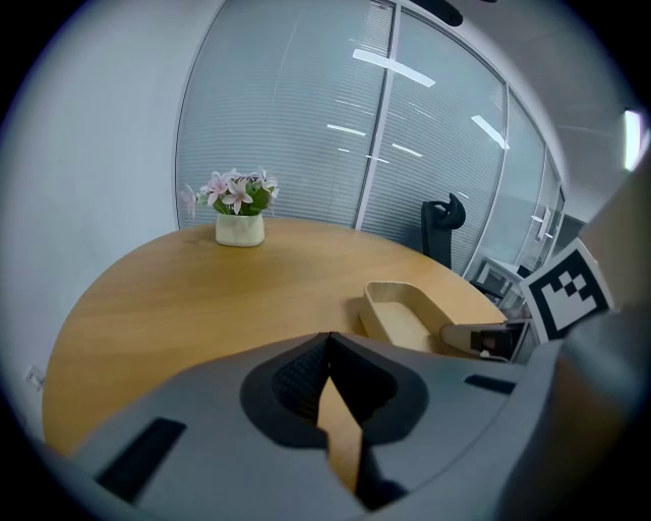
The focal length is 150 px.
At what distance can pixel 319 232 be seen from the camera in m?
0.583

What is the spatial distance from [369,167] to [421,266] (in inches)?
21.36

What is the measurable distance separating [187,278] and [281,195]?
0.617 m

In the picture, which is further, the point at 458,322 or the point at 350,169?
the point at 350,169

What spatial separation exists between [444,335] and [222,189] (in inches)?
18.50

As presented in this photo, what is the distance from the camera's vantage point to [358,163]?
0.673 meters

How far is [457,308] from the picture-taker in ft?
0.859

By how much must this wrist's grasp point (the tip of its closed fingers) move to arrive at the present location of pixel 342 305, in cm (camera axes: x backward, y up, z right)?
(-11.8, -1.4, 1.6)

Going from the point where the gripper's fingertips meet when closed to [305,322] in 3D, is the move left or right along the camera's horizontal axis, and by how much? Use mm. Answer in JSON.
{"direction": "left", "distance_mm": 35}

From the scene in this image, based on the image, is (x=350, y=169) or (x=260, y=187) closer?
(x=260, y=187)

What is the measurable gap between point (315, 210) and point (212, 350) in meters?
0.734

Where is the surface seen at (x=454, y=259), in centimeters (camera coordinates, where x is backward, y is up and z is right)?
(-100.4, 1.2, 100.0)

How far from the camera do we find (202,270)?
0.774ft

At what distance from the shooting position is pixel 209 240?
34.9 centimetres

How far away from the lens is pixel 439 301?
277 millimetres

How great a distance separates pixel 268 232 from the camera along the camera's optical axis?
47.6 cm

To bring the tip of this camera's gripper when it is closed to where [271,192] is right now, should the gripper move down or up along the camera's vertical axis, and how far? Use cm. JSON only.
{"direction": "up", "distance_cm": 22.0}

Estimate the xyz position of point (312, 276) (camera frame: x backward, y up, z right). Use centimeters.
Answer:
(-28.9, -2.8, -2.6)

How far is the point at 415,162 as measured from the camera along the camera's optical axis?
2.232 feet

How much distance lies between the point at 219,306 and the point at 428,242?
700 mm

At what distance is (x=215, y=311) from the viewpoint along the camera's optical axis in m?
0.167

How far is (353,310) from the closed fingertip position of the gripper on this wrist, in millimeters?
118

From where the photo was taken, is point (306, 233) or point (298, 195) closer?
point (306, 233)

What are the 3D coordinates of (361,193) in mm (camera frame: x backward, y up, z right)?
(-745, 350, 180)

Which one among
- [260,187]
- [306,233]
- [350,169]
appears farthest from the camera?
[350,169]

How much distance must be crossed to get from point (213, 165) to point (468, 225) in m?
1.656

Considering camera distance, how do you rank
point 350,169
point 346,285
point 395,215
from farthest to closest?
point 395,215
point 350,169
point 346,285
